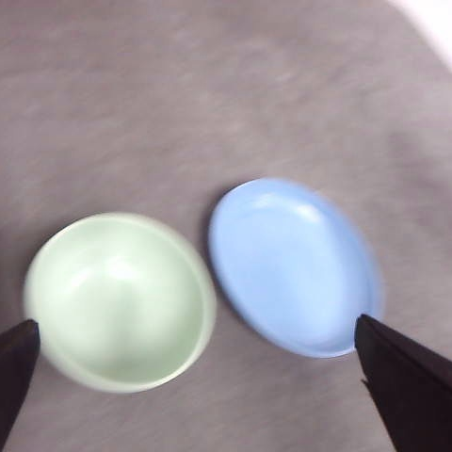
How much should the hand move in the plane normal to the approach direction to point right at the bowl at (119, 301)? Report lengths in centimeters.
7.0cm left / 11.8cm down

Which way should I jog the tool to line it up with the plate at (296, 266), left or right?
Right

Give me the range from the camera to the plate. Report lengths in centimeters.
About 46.5cm

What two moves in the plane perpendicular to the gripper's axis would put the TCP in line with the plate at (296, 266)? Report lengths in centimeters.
10.4cm right / 13.3cm down

